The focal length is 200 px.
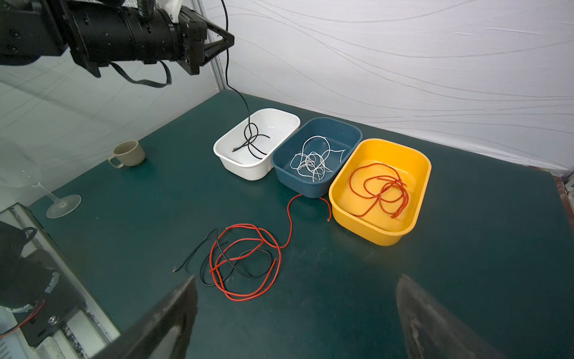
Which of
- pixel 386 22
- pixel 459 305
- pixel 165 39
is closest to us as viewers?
pixel 165 39

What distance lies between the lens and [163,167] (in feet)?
1.937

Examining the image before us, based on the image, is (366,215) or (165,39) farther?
(366,215)

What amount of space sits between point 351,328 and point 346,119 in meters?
0.570

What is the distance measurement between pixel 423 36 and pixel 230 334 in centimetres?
70.3

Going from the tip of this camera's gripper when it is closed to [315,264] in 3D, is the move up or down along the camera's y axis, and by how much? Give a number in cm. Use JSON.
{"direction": "down", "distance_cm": 11.1}

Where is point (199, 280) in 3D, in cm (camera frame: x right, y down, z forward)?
(-18.0, 18.6, 37.0)

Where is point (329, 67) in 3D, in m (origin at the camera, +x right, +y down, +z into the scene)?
(0.105, -0.318, 0.651)

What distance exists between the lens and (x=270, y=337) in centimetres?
30.8

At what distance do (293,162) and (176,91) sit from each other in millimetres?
583

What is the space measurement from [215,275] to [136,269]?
163mm

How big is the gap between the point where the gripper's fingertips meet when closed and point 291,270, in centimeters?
30.3

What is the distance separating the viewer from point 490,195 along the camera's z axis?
17.98 inches

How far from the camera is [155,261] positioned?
40.1 cm

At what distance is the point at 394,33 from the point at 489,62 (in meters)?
0.219

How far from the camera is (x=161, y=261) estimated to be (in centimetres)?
39.9

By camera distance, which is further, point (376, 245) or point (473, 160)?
point (473, 160)

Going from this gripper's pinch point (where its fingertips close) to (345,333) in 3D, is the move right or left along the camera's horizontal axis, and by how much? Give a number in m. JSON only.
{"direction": "right", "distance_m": 0.075}

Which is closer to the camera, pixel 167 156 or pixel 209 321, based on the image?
pixel 209 321

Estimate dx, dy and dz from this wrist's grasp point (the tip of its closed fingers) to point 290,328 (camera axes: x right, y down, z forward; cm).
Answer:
(-0.9, 17.7, 21.9)

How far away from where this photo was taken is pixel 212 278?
0.371 meters

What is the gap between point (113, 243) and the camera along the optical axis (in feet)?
1.421

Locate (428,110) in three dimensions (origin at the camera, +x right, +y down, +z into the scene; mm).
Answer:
(380, -169, 580)

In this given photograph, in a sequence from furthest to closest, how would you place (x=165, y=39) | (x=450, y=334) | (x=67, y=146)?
(x=67, y=146) > (x=165, y=39) > (x=450, y=334)

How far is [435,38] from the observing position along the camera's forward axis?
47.8 centimetres

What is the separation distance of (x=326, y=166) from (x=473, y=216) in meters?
0.333

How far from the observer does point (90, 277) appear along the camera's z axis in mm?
387
